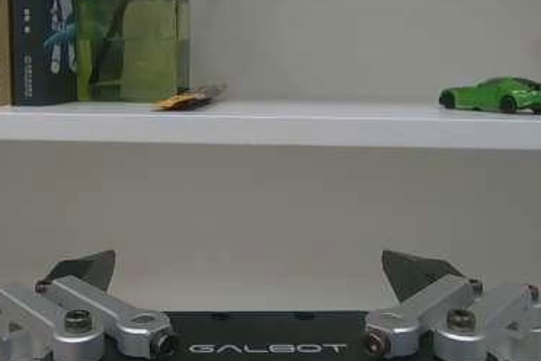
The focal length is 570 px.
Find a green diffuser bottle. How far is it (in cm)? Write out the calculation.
Pixel: (133, 34)
Opposite edges: (77, 31), (189, 31)
Span in the image = 189 - 77 = 112 px
Physical span ~ 9.4 cm
Distance = focal length * physical span / span in the image = 570 * 9.4 / 112 = 47.8 cm
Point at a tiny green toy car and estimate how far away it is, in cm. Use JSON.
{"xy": [506, 93], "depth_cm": 38.5}
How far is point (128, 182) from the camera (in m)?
0.62
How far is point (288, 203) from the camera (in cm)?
60.8
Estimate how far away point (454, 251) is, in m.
0.60
